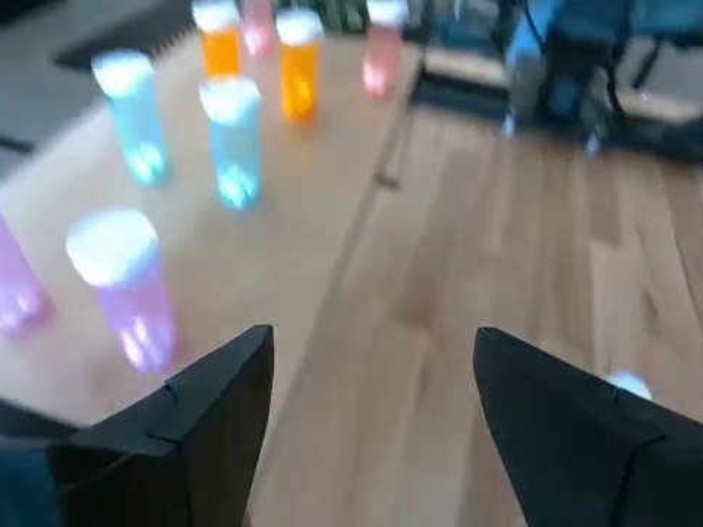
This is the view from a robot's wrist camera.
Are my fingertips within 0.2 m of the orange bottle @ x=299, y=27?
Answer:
Nope
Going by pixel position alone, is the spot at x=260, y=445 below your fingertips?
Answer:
Yep
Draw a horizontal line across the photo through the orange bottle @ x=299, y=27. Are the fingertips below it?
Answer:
Yep
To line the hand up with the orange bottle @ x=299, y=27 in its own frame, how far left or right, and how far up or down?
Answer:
0.036 m left, then 0.096 m up
